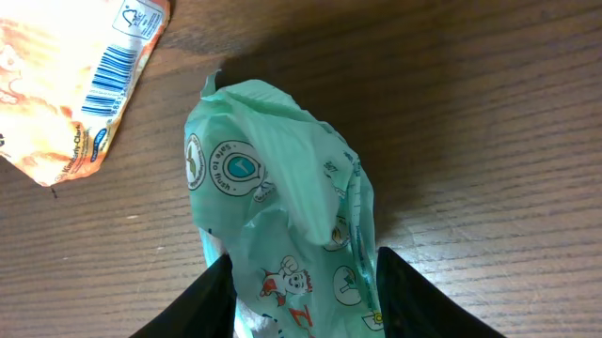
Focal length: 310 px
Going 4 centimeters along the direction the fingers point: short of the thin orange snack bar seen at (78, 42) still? no
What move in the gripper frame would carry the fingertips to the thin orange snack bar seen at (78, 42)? 61 millimeters to the left; 68 millimeters up; 18 millimeters forward
